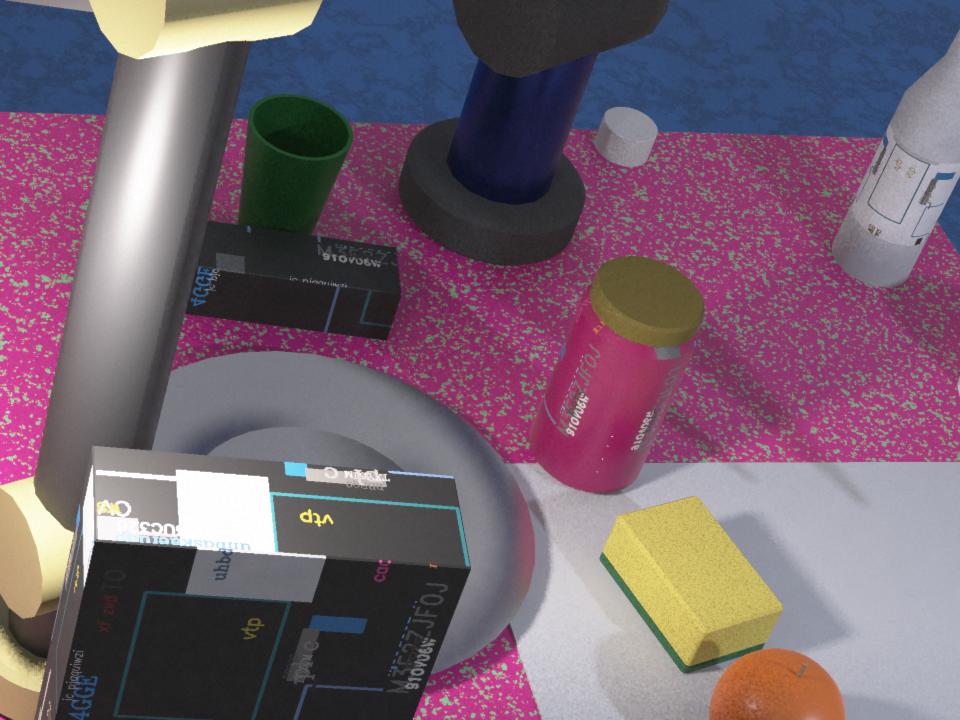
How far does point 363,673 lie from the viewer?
1.024 metres

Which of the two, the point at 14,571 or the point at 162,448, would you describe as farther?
the point at 162,448

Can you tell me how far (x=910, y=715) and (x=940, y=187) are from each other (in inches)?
16.62

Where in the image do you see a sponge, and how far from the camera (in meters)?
[690,583], 1.270 meters

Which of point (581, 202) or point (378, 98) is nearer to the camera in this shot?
point (581, 202)

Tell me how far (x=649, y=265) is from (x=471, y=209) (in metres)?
0.208

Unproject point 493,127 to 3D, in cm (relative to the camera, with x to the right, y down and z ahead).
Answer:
(0.9, -15.4, 146.6)

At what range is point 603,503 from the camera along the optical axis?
1.358m

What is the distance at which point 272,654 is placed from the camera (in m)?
1.005

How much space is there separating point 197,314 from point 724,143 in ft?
1.621

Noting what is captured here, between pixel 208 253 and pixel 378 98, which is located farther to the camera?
pixel 378 98

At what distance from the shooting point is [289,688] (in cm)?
102.4

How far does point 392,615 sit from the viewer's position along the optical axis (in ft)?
3.275

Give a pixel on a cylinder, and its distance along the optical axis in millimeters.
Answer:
(625, 136), 1619 millimeters

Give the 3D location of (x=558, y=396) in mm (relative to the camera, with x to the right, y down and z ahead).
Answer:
(47, 22, 1330)

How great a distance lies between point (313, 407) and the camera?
1341 millimetres

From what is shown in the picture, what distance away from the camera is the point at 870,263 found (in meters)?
1.595

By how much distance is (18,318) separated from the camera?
134.4cm

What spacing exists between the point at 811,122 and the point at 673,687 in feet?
6.201
